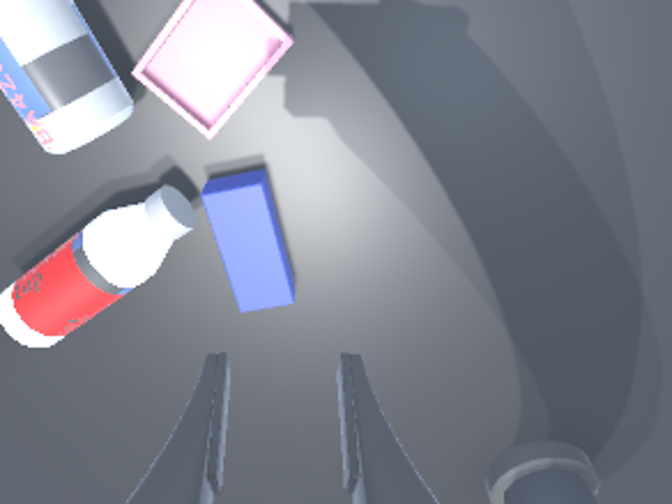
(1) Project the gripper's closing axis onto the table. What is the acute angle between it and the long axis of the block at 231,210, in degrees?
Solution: About 77 degrees.
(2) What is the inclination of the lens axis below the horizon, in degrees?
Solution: About 60 degrees.
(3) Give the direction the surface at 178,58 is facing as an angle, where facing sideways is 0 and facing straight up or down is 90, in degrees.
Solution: About 90 degrees.
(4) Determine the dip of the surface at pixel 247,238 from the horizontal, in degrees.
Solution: About 0 degrees.
